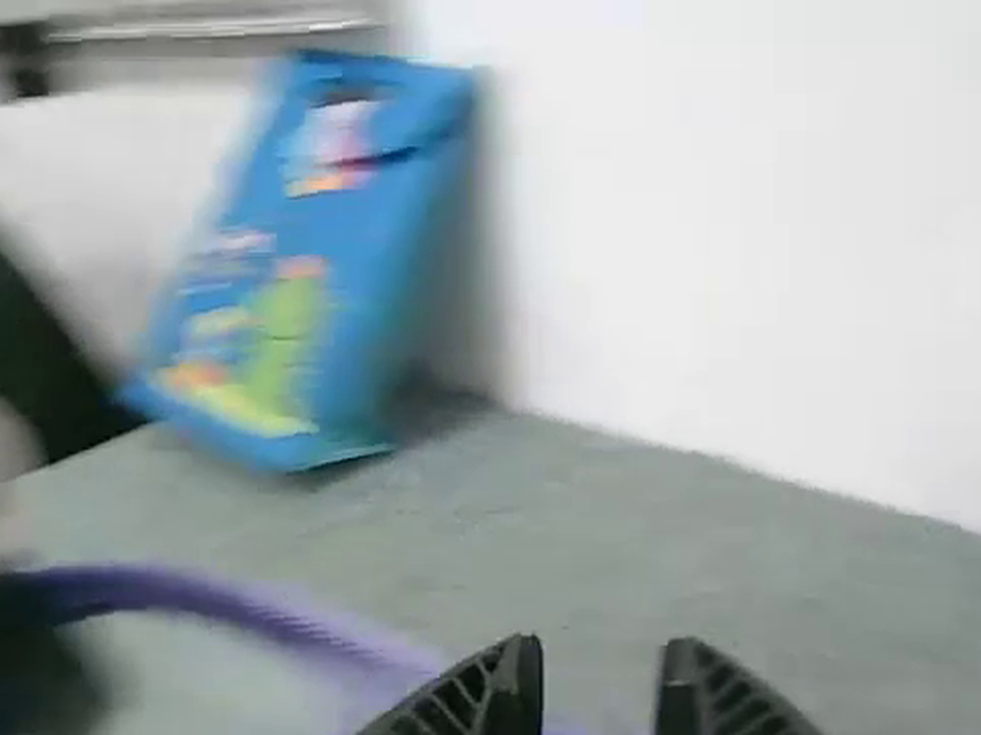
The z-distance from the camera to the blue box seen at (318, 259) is 56 cm.
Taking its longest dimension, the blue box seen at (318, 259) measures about 27 cm.
